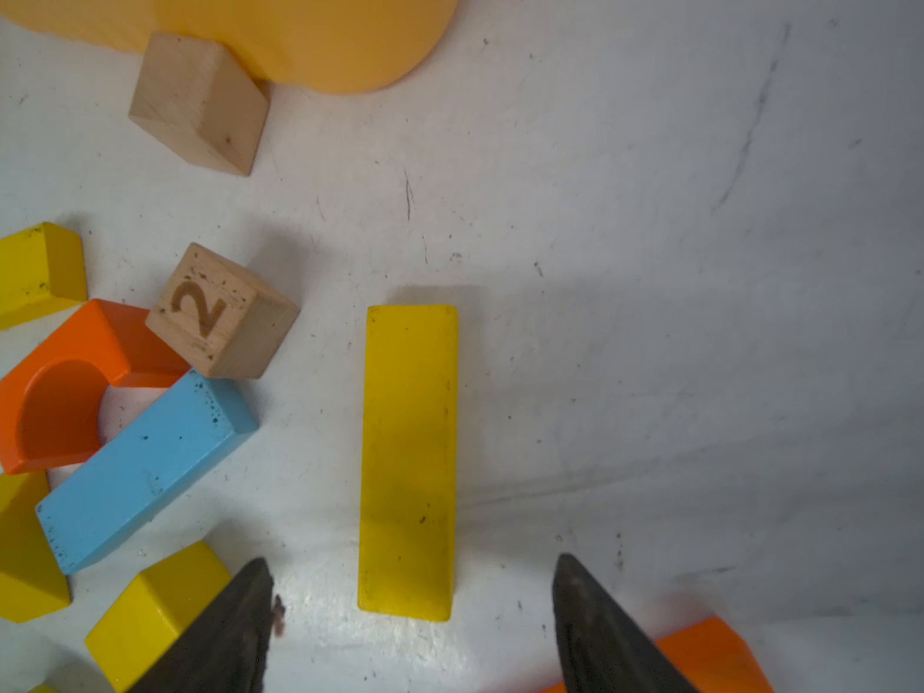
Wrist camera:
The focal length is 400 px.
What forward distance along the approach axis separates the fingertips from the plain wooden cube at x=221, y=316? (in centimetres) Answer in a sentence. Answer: For the fingertips to be even with the plain wooden cube at x=221, y=316, the arm must advance 5.3 centimetres.
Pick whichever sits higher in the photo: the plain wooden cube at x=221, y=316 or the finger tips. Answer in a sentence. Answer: The plain wooden cube at x=221, y=316 is higher in the photo.
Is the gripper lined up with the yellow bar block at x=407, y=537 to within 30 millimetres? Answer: yes
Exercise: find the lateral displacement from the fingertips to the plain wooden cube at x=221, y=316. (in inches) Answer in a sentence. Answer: Lining my fingers up with the plain wooden cube at x=221, y=316 takes a sideways move of 2.3 inches to the left.
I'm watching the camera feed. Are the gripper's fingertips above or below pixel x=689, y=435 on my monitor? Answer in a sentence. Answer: The gripper's fingertips appear below pixel x=689, y=435 in the photo.
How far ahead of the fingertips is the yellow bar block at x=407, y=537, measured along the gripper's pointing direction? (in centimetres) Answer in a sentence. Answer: The approach-axis offset between the TCP and the yellow bar block at x=407, y=537 is 2.4 centimetres.
